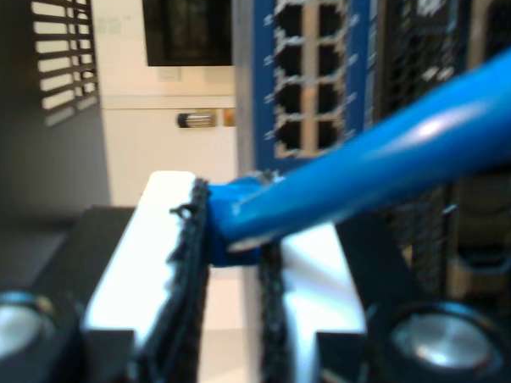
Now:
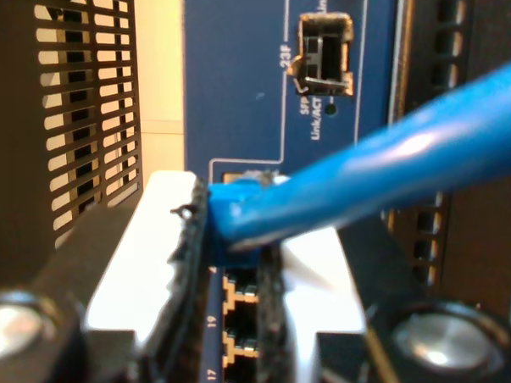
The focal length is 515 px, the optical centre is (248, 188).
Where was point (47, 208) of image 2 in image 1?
[39, 87]
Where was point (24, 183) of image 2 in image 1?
[22, 57]
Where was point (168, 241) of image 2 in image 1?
moved
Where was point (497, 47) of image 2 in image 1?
out of view
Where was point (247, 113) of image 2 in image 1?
out of view
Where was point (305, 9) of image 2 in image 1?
out of view
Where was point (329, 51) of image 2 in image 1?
out of view
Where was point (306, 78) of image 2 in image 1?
out of view
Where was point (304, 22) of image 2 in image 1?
out of view
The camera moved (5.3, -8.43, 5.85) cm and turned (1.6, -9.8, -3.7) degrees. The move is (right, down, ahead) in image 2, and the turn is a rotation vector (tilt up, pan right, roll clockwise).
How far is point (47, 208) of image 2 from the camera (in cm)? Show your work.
In image 1: (39, 87)
Lens distortion: small
Corrected for the turn = (39, 87) rotated by (-1.6, 9.8, 3.7) degrees = (143, 97)
Shift in y = 97 - 208 = -111 px
Pixels from centre = 97 - 188 = -91 px
Depth = (focal length · move down - pixels from centre · move ahead) / shift = (515 · (-8.43) - (-91) · 5.85) / (-111) = (-4341.45 - (-532.35)) / (-111) = -3809.1 / (-111) = 34.3 cm
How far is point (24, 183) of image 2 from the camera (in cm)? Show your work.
In image 1: (22, 57)
Lens distortion: small
Corrected for the turn = (22, 57) rotated by (-1.6, 9.8, 3.7) degrees = (129, 68)
Shift in y = 68 - 183 = -115 px
Pixels from centre = 68 - 188 = -120 px
Depth = (focal length · move down - pixels from centre · move ahead) / shift = (515 · (-8.43) - (-120) · 5.85) / (-115) = (-4341.45 - (-702)) / (-115) = -3639.45 / (-115) = 31.6 cm
